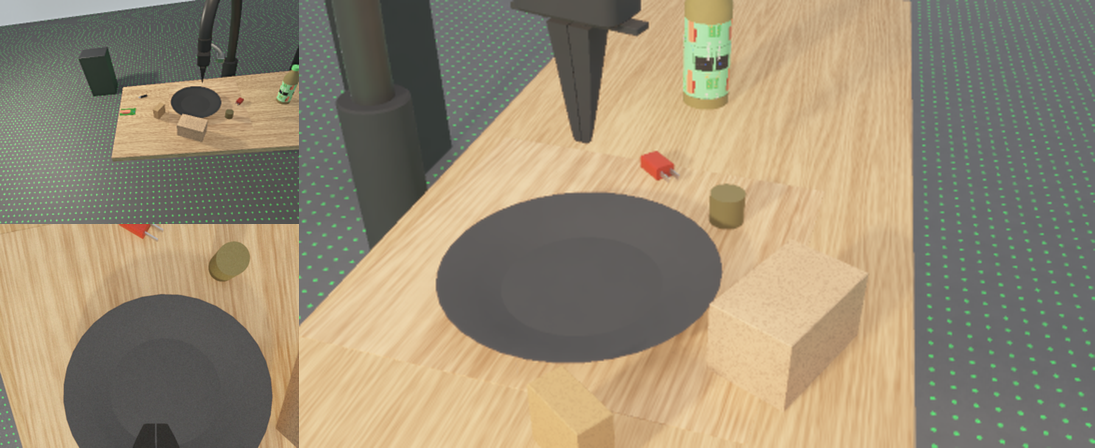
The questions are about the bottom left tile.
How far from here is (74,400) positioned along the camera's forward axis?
24.6 cm

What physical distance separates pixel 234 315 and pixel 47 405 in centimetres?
28.2

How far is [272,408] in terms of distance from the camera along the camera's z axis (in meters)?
0.26

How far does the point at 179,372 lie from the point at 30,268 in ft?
0.79

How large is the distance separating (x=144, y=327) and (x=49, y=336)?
13.1cm

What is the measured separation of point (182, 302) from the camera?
22.8cm

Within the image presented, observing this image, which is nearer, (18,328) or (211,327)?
(211,327)

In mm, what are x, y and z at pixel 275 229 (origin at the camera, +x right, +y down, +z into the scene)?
(155, -132, 238)

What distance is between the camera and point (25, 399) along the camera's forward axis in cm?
27.0

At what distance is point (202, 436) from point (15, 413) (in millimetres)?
262

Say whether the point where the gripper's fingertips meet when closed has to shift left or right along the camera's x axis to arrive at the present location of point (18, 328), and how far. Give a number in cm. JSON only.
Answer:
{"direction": "left", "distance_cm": 18.3}

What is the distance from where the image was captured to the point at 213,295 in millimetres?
248

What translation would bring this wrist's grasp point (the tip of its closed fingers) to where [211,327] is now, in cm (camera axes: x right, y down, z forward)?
(7.2, -6.9, 11.1)

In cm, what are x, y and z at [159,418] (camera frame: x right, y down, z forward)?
(1.4, 11.1, 26.0)

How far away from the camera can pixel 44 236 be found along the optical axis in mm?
251

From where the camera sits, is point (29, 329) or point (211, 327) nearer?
point (211, 327)

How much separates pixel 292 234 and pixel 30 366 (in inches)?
14.94

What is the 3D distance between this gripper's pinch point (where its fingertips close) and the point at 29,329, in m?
0.23

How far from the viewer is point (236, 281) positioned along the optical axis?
24.5cm

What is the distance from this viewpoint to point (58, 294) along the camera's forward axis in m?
0.26

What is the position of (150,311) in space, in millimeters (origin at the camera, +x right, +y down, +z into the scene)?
(1, -30, 235)

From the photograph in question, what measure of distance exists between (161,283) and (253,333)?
0.447 ft

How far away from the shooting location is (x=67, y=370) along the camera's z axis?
0.784 ft
